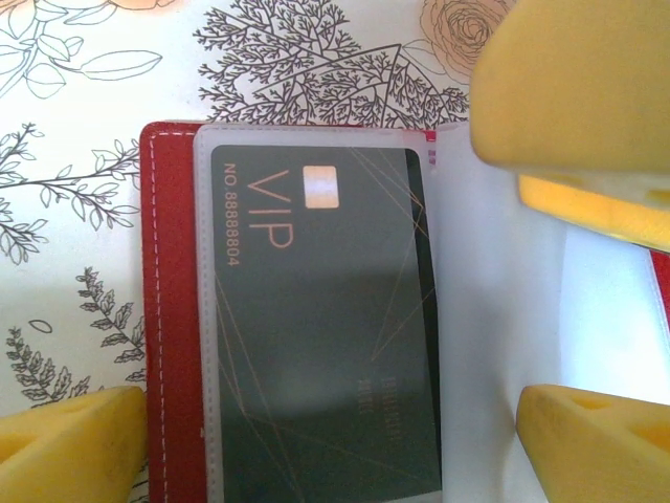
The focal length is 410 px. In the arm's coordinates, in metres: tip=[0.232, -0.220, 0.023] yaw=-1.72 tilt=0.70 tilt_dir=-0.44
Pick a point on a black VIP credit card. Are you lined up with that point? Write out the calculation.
Black VIP credit card: at (313, 335)
Where the gripper would land, going straight down: (346, 401)
Error right in the picture ≈ -0.008 m
Error up in the picture ≈ 0.015 m
Picture right, in the arm's axes = (cos(yaw), sin(yaw)) = (cos(-1.72), sin(-1.72)) = (-0.149, -0.989)
Picture up, in the arm's axes = (-sin(yaw), cos(yaw)) = (0.989, -0.149)
Move = error right × picture right + error up × picture up = -0.008 × (-0.149, -0.989) + 0.015 × (0.989, -0.149) = (0.016, 0.006) m
New position = tip + move = (0.232, -0.220) + (0.016, 0.006) = (0.248, -0.214) m
Distance to move = √(0.016² + 0.006²) = 0.017 m
Lined up (within 0.02 m)? 0.017 < 0.02, so yes
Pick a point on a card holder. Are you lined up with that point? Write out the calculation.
Card holder: at (172, 313)
Where the gripper would land, going straight down: (346, 401)
Error right in the picture ≈ -0.040 m
Error up in the picture ≈ 0.020 m
Picture right, in the arm's axes = (cos(yaw), sin(yaw)) = (cos(-1.72), sin(-1.72)) = (-0.149, -0.989)
Picture up, in the arm's axes = (-sin(yaw), cos(yaw)) = (0.989, -0.149)
Move = error right × picture right + error up × picture up = -0.040 × (-0.149, -0.989) + 0.020 × (0.989, -0.149) = (0.026, 0.037) m
New position = tip + move = (0.232, -0.220) + (0.026, 0.037) = (0.258, -0.183) m
Distance to move = √(0.026² + 0.037²) = 0.045 m
Lined up (within 0.02 m)? 0.045 ≥ 0.02, so no
